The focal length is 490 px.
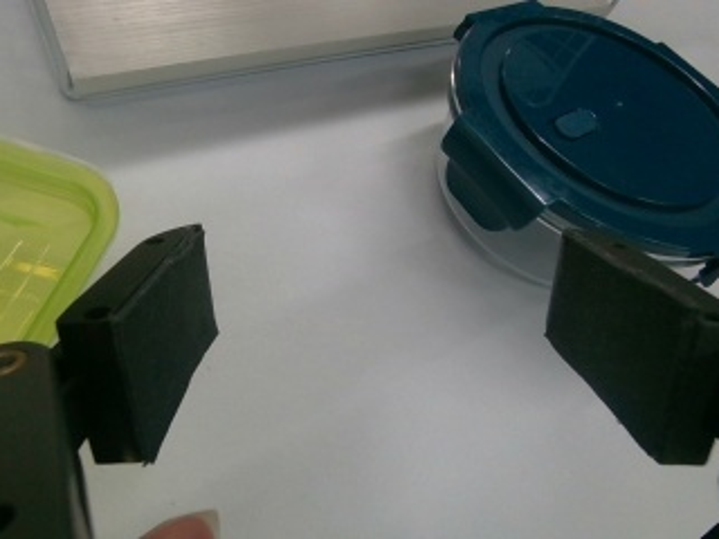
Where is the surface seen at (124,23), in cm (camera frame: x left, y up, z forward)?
(12.2, 12.7, 24.8)

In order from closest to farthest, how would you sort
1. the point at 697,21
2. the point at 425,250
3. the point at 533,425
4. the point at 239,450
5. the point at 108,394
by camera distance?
the point at 108,394
the point at 239,450
the point at 533,425
the point at 425,250
the point at 697,21

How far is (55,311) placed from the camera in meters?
0.13

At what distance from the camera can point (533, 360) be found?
8.70 inches

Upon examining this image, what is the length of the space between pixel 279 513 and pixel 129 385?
0.367ft

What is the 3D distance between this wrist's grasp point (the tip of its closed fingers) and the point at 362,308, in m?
0.11

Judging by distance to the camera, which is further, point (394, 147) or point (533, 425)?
point (394, 147)

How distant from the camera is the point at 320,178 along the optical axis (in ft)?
0.80

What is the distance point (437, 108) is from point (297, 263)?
0.471ft

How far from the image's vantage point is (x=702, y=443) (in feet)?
0.26

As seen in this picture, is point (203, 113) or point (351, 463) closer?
point (351, 463)

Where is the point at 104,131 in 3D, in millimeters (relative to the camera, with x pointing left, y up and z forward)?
(121, 66, 228)

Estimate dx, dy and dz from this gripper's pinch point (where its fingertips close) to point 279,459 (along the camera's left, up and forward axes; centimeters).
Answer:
(3.1, -7.2, 6.5)

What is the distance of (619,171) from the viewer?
0.19 meters

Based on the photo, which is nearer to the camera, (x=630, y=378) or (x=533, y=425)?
(x=630, y=378)

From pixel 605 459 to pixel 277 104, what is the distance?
233mm

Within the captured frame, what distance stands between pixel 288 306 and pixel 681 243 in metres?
0.15

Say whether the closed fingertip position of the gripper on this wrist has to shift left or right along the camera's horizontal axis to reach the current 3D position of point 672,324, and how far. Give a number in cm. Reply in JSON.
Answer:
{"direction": "right", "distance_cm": 4.7}

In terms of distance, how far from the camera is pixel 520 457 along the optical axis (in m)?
0.20

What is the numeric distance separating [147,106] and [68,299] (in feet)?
0.47

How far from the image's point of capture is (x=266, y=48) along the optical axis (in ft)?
0.86

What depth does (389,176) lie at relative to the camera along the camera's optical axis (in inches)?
10.14

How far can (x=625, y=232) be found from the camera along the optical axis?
17.6 centimetres

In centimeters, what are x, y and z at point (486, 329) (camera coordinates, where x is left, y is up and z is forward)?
(-5.8, -2.7, 22.3)

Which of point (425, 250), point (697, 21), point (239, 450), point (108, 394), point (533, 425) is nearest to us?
point (108, 394)

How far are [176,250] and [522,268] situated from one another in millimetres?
190

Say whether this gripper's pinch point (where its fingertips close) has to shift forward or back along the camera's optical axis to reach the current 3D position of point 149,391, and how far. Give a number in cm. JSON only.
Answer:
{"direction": "back", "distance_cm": 2.8}
